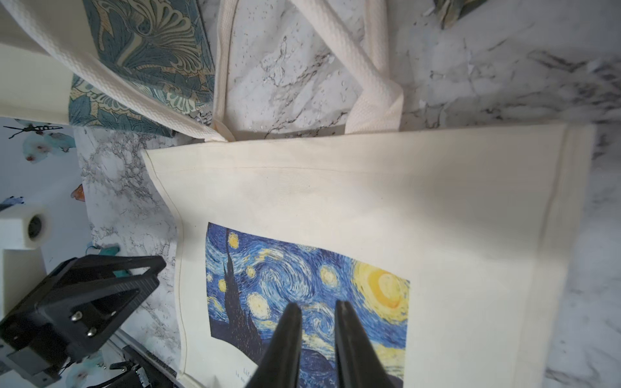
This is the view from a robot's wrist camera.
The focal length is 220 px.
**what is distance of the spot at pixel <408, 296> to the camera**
152 mm

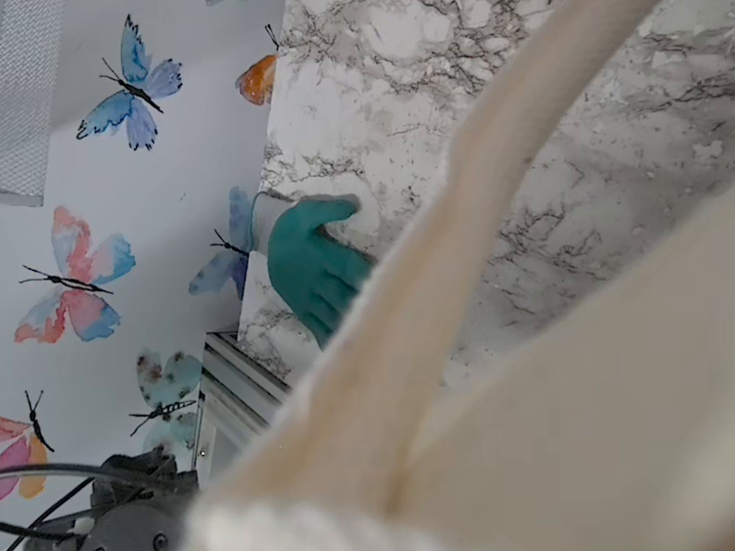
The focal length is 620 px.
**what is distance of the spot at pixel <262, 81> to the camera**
772 mm

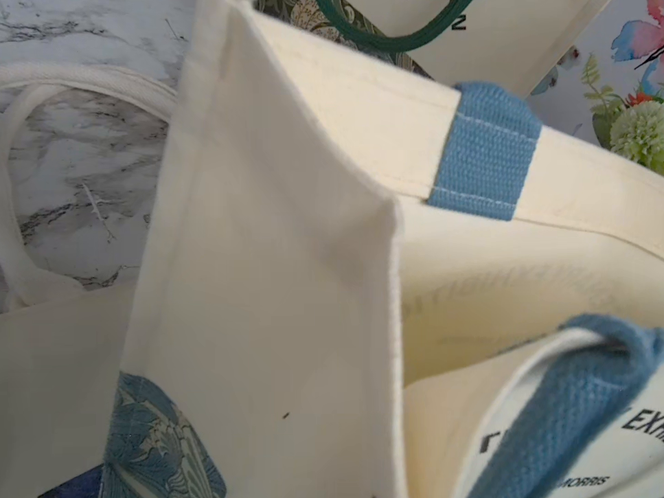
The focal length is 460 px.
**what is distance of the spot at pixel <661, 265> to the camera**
189 mm

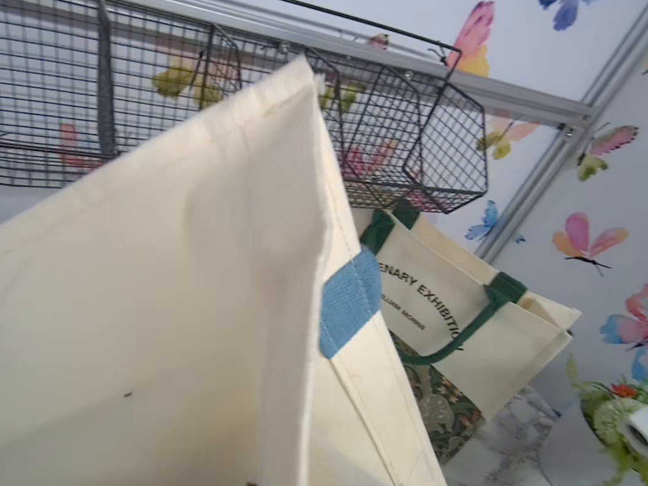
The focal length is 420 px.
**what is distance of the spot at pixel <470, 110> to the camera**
685 mm

